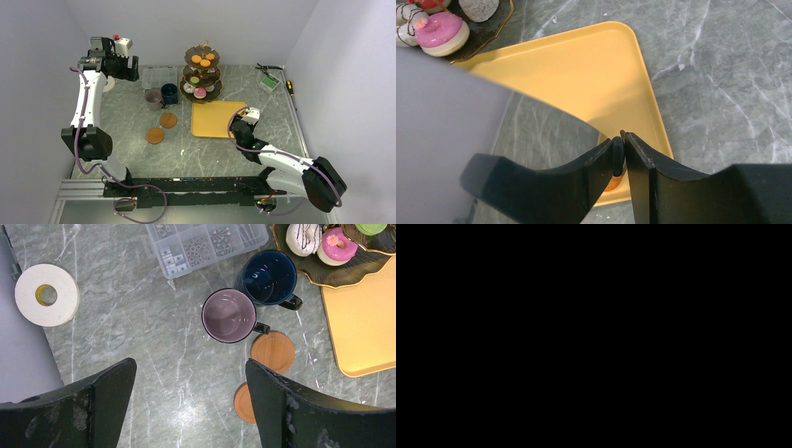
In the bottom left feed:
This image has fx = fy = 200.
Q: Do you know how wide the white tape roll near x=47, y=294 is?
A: 12.3 cm
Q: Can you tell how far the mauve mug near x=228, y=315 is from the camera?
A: 40.8 cm
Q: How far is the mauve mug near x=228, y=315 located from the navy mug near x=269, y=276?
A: 11.0 cm
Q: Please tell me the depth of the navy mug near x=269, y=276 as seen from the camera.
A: 39.4 cm
